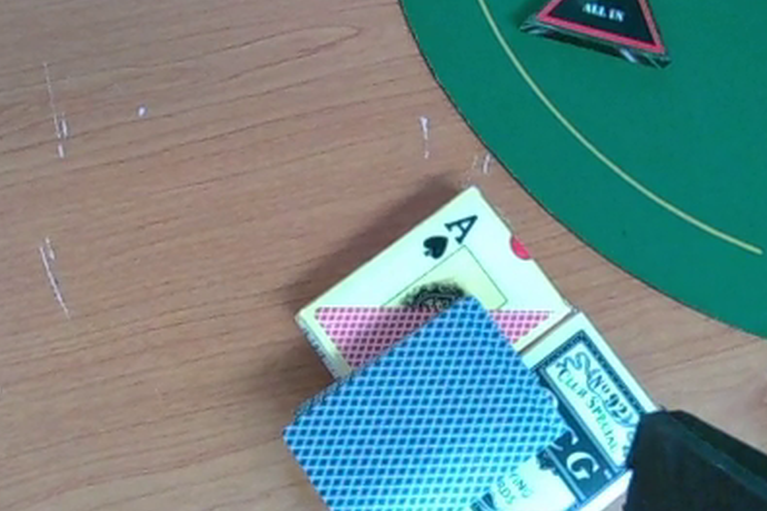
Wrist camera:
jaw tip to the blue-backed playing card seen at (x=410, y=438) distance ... 0.203 m
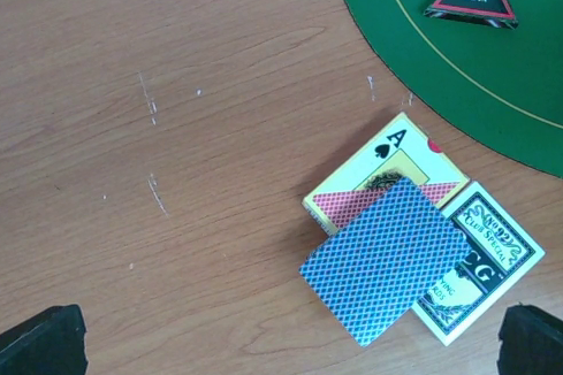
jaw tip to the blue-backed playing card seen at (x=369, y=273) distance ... 0.189 m
